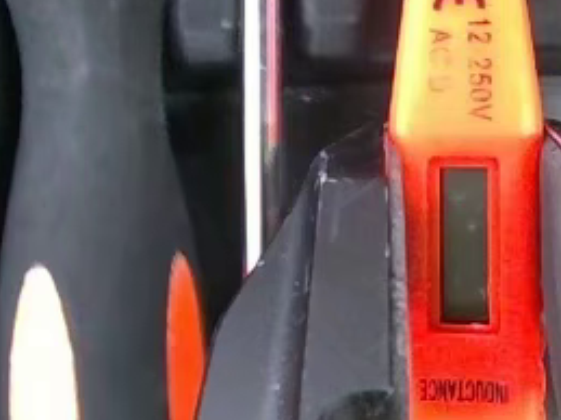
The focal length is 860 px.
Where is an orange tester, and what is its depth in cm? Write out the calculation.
Position in the image: (466, 94)
Edge pixels: (392, 95), (537, 94)
Span in the image = sqrt((537 - 392)**2 + (95 - 94)**2) = 145 px
Physical span ~ 1.5 cm
Distance from the camera = focal length * physical span / span in the image = 860 * 1.5 / 145 = 8.9 cm
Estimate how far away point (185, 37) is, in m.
0.10
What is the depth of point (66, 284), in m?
0.09
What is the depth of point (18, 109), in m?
0.10
